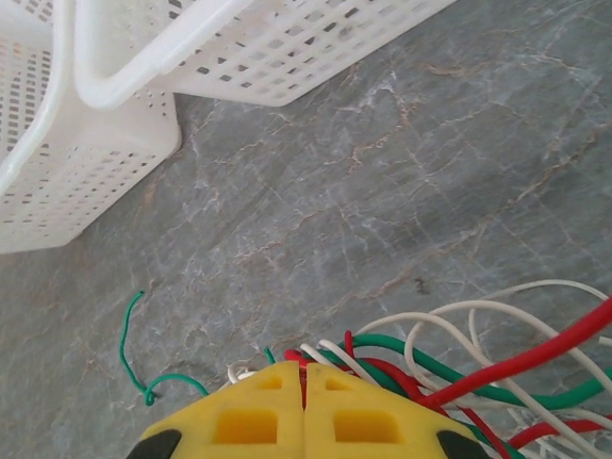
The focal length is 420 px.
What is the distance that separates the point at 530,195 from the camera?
0.529 feet

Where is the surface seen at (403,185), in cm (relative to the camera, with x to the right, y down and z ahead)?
(4.6, -2.1, 19.6)

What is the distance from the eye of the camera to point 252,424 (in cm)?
7.2

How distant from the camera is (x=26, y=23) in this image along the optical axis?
47.6 cm

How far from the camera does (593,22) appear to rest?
0.158 metres

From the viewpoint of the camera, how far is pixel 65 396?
0.360 m

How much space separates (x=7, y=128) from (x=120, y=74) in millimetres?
352

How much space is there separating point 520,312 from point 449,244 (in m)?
0.039

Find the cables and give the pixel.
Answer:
[474, 380]

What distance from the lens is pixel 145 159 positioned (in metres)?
0.301

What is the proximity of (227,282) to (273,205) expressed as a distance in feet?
0.188

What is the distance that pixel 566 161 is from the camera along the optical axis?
6.11 inches

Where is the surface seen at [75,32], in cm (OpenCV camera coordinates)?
(-12.1, -10.3, 21.6)

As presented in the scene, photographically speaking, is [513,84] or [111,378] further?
[111,378]

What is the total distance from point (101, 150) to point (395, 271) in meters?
0.201

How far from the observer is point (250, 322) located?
241 mm

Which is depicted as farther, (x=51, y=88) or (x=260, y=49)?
(x=51, y=88)

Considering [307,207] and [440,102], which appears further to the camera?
[307,207]
